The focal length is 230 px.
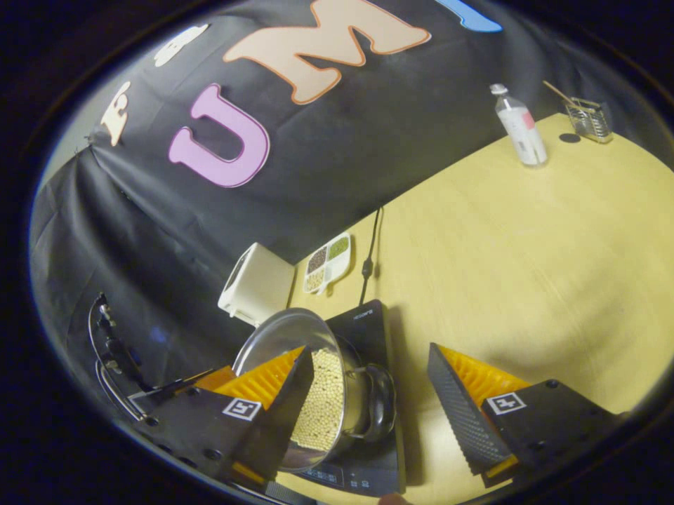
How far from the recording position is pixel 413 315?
11.74 inches

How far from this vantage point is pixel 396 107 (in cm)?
38.0

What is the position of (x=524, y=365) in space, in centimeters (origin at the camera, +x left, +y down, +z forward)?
(-18.4, 13.2, 14.0)

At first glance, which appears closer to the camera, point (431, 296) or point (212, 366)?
point (431, 296)

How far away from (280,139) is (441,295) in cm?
49.9

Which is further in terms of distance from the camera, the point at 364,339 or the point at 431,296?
the point at 431,296

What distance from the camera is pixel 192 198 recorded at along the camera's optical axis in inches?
23.57

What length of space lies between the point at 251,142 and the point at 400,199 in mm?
415

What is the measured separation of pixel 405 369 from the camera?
24.5 centimetres

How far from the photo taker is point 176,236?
0.71 meters

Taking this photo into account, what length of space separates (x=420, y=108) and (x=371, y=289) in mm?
452

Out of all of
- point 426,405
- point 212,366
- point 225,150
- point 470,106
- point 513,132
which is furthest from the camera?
point 212,366

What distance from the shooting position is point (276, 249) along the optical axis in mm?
729

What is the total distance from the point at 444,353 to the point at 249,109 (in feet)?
1.97

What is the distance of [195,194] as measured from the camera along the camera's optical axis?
59.0 cm

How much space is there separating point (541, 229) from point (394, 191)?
384 millimetres

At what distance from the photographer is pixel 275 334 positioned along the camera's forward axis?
310mm

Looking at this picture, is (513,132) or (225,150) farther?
(225,150)

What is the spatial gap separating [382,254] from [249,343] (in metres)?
0.31

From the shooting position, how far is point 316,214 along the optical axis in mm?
619

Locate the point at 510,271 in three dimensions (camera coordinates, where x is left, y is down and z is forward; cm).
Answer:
(-21.9, 2.7, 22.4)

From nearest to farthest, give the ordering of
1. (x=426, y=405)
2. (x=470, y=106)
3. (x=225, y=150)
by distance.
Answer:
(x=426, y=405)
(x=470, y=106)
(x=225, y=150)

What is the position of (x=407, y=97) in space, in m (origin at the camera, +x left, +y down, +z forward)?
(-0.134, -0.380, 0.357)
